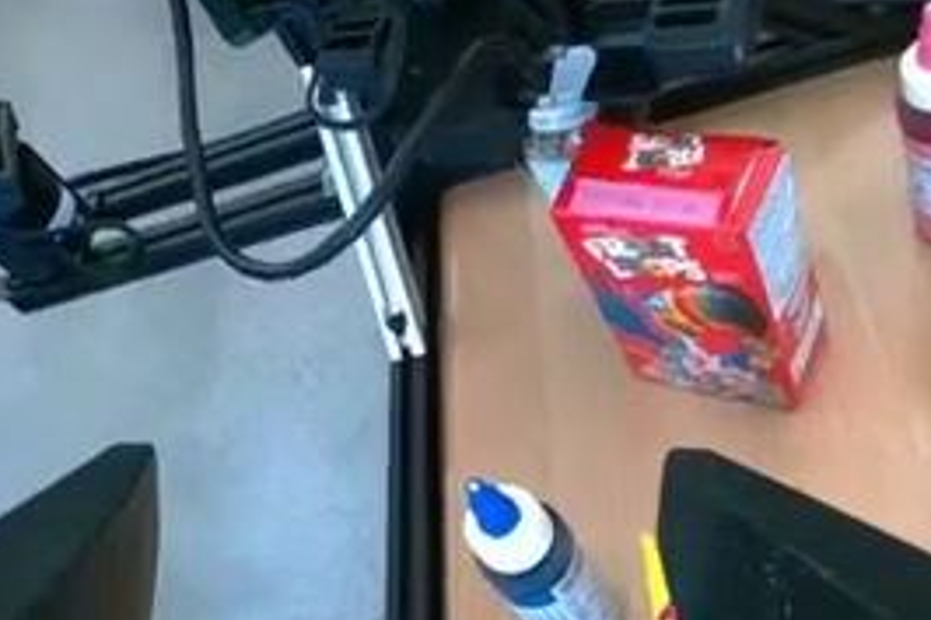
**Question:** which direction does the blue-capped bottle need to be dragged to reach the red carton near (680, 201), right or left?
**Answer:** right

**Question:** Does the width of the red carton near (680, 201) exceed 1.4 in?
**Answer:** yes

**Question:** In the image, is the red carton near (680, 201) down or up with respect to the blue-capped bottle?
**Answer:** up

